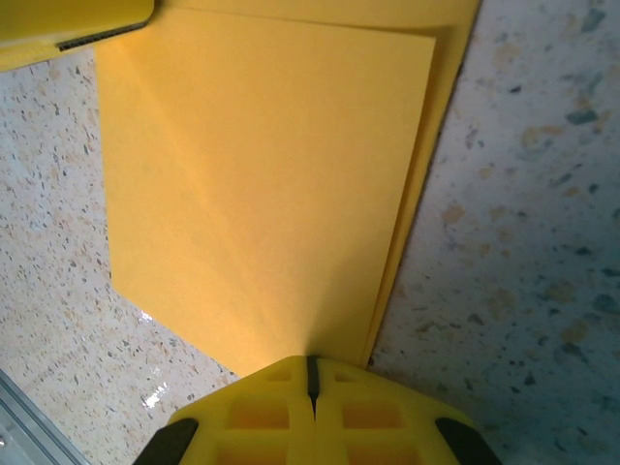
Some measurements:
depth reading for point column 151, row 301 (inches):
5
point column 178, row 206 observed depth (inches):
4
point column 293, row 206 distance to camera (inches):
3
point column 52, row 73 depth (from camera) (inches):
5
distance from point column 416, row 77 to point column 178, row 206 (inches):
3
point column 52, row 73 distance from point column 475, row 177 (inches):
5
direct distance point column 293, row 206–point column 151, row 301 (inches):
3
